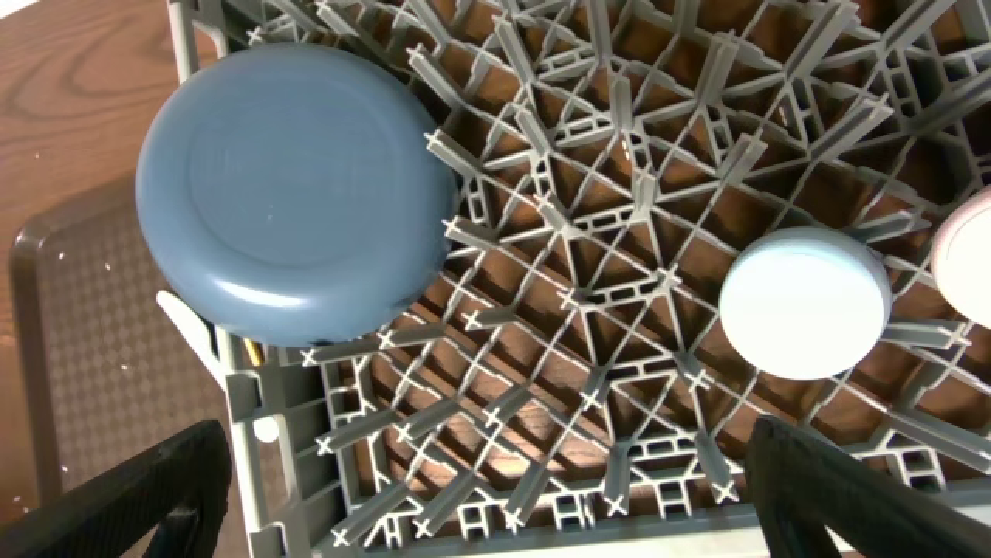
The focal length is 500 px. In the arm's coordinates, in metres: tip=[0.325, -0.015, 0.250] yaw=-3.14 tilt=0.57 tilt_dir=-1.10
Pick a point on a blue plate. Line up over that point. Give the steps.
Blue plate: pixel (298, 186)
Going straight down, the gripper lands at: (596, 358)
Gap right in the picture ≈ -0.160 m
Gap up in the picture ≈ 0.100 m
Picture right, in the arm's axes = (cos(yaw), sin(yaw)) = (cos(-3.14), sin(-3.14)) = (-1.000, -0.002)
Picture up, in the arm's axes = (-sin(yaw), cos(yaw)) = (0.002, -1.000)
Move = gap right × picture right + gap up × picture up = -0.160 × (-1.000, -0.002) + 0.100 × (0.002, -1.000) = (0.160, -0.100) m
New position = tip + move = (0.325, -0.015) + (0.160, -0.100) = (0.485, -0.115) m
Distance to move = √(0.160² + (-0.100)²) = 0.189 m
Already lined up (within 0.02 m)? 0.189 ≥ 0.02, so no
